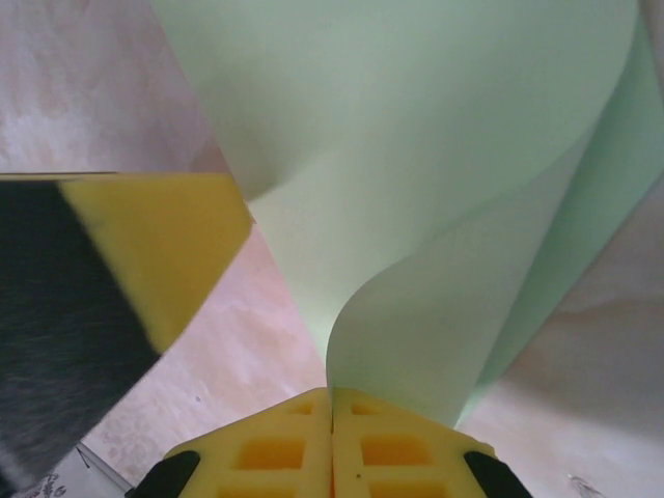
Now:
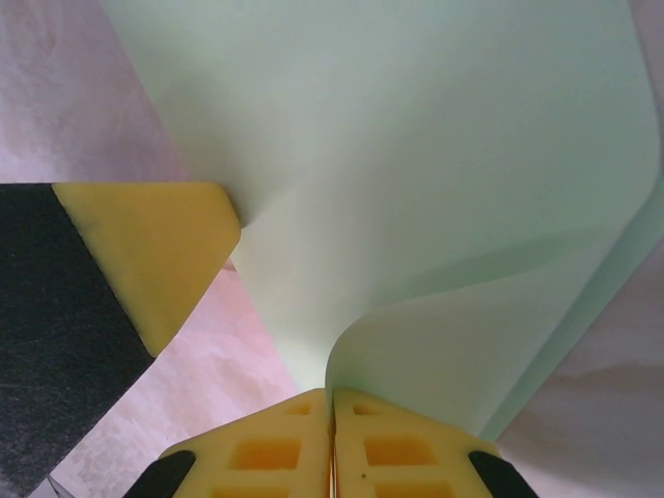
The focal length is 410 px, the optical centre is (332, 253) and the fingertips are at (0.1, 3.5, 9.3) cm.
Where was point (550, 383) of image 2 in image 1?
[553, 320]
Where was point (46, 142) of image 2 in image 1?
[78, 103]
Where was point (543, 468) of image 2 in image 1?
[540, 400]
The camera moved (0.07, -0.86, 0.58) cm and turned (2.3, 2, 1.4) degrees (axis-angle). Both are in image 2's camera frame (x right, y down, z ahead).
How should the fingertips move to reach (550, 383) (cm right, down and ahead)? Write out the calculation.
Match in image 1: (553, 320)
Lens distortion: small
Without the rotation = (553, 320) rotated by (-2.3, -2, -1.4) degrees = (538, 330)
Disparity in y = 330 − 383 = -53 px
Pixels from centre = 330 − 253 = 77 px
Depth = (focal length × move down − pixels from centre × move ahead) / disparity = (410 × (-0.86) − 77 × 0.58) / (-53) = (-352.6 − 44.66) / (-53) = -397.26 / (-53) = 7.5 cm
Right of the camera = (x − centre x) × depth / focal length = (550 − 332) × 7.5 / 410 = 4.0 cm
Down from the camera = (y − centre y) × depth / focal length = (383 − 253) × 7.5 / 410 = 2.4 cm
Offset = (right, down, depth) − fingertips = (4.0, 2.4, 7.5) − (0.1, 3.5, 9.3) = (3.9, -1.1, -1.8) cm
Is that point where the fingertips would close? maybe
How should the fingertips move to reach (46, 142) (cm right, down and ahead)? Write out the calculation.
Match in image 1: (78, 103)
Lens distortion: small
Without the rotation = (78, 103) rotated by (-2.3, -2, -1.4) degrees = (58, 125)
Disparity in y = 125 − 142 = -17 px
Pixels from centre = 125 − 253 = -128 px
Depth = (focal length × move down − pixels from centre × move ahead) / disparity = (410 × (-0.86) − (-128) × 0.58) / (-17) = (-352.6 − (-74.24)) / (-17) = -278.36 / (-17) = 16.4 cm
Right of the camera ≈ -11.6 cm
Down from the camera ≈ -4.5 cm
Offset = (right, down, depth) − fingertips = (-11.6, -4.5, 16.4) − (0.1, 3.5, 9.3) = (-11.7, -8.0, 7.1) cm
Is that point where the fingertips would close? no
